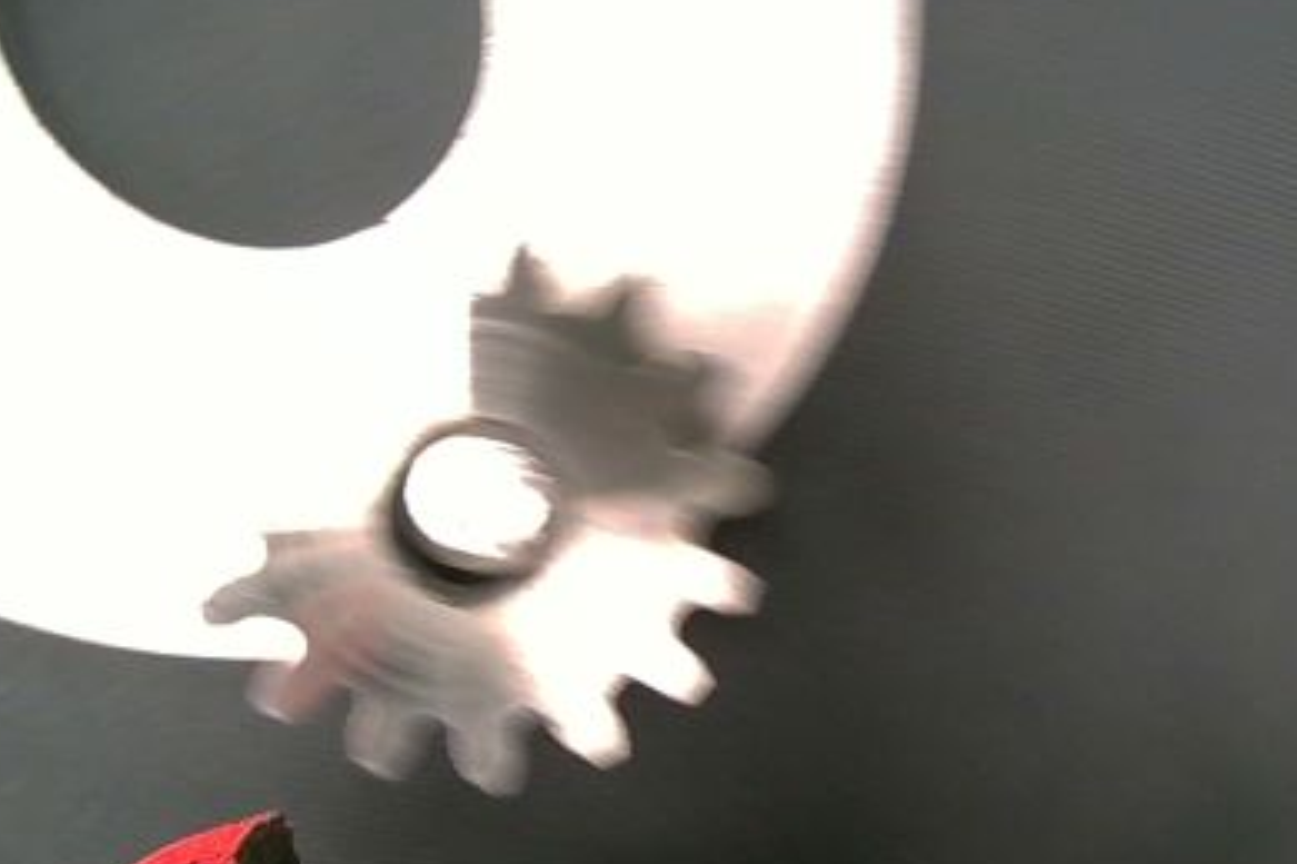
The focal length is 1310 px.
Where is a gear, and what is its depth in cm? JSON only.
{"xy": [521, 575], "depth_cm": 11.4}
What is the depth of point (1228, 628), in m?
0.17
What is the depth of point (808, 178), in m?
0.14
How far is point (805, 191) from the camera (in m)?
0.14
